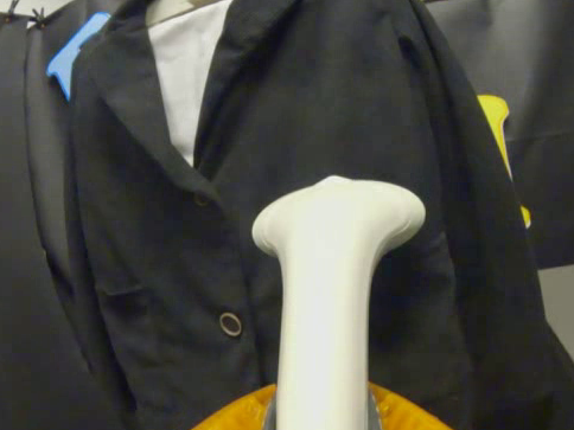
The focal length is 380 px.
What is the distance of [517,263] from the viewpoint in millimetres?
260

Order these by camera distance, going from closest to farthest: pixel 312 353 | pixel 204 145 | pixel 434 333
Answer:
1. pixel 312 353
2. pixel 434 333
3. pixel 204 145

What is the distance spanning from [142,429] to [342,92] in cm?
44.8

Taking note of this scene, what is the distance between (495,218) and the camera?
0.27 metres

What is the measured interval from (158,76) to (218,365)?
31.2cm

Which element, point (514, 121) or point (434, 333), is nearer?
point (434, 333)

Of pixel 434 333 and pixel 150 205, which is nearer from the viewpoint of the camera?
pixel 434 333

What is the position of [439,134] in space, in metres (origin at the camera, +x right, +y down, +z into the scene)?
(0.121, -0.076, 0.285)

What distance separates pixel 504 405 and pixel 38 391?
0.96m

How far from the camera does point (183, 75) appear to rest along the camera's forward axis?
33.2 centimetres

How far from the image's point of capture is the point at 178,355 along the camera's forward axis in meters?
0.32

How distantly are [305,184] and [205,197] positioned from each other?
0.264ft

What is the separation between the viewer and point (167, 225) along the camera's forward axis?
0.32 m

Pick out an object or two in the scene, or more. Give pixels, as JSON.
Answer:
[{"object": "steamer", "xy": [327, 276]}]

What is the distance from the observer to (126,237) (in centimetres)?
33.2

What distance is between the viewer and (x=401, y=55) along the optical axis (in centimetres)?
28.6

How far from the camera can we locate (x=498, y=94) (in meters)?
0.65

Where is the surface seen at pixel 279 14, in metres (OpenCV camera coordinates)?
(-0.011, -0.197, 0.285)
